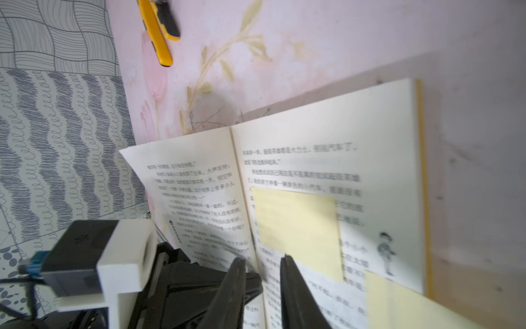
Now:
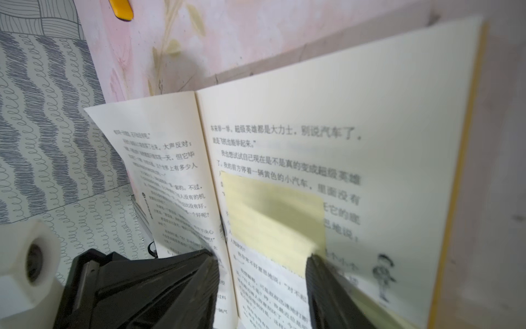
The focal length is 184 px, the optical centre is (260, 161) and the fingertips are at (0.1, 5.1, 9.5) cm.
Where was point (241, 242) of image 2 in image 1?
[269, 248]
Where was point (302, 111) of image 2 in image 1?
[312, 135]
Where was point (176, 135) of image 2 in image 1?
[218, 160]
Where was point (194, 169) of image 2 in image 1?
[231, 187]
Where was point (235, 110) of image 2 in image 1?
[262, 138]
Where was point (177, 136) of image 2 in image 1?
[219, 161]
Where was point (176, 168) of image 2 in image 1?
[217, 188]
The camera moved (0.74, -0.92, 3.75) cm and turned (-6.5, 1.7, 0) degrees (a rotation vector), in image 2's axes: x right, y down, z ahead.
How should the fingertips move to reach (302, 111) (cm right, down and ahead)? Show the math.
Same point in image 1: (312, 135)
Lens distortion: small
With the camera's turn undone = (312, 135) rotated by (6.5, -1.7, 0) degrees = (307, 114)
Disparity in x = 307 - 302 = 5 px, too small to triangulate
Estimated depth ≈ 7.7 cm
Right of the camera = (x - centre x) × depth / focal length = (302 - 260) × 7.7 / 184 = 1.8 cm
Down from the camera = (y - centre y) × depth / focal length = (111 - 161) × 7.7 / 184 = -2.1 cm
From the fingertips = (right, down, depth) - fingertips = (1.8, -2.1, 7.7) - (0.1, 5.1, 9.5) = (1.7, -7.2, -1.8) cm
Between the fingers? no
